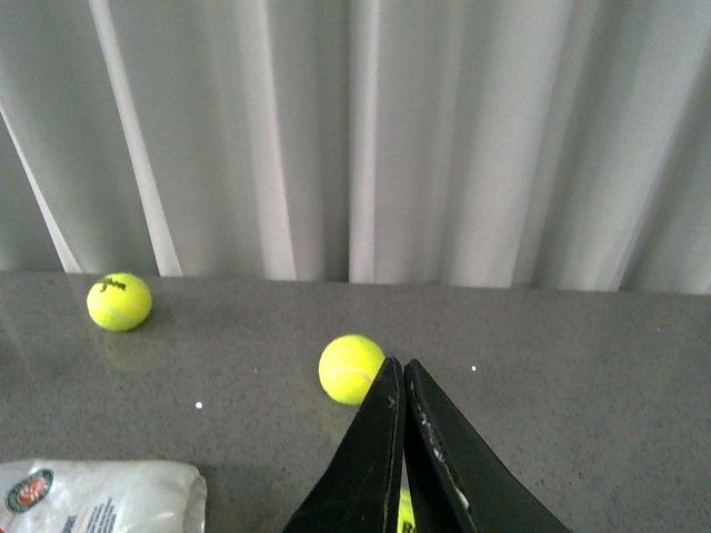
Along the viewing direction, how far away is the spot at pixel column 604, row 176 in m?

0.562 m.

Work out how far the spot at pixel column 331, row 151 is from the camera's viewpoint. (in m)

0.573 m.

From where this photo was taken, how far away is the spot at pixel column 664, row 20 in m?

0.457 m.

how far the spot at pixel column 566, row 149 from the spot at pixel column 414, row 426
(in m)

0.576 m.

